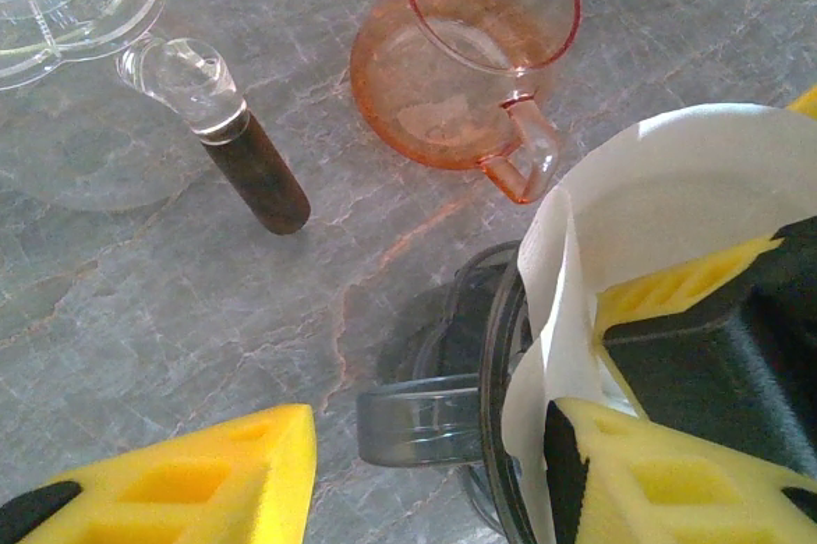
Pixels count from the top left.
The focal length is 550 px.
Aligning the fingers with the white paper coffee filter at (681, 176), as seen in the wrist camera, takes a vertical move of 3.2cm up.
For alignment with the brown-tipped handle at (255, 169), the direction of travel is left.
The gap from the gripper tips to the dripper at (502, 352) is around 2.0cm.
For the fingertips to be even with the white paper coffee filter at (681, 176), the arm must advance 3.8cm.
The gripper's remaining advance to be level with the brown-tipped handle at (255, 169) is 11.7cm.
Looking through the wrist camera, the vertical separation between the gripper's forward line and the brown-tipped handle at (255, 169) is 0.4cm up.
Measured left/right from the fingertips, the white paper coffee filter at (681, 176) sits 5.2cm right.
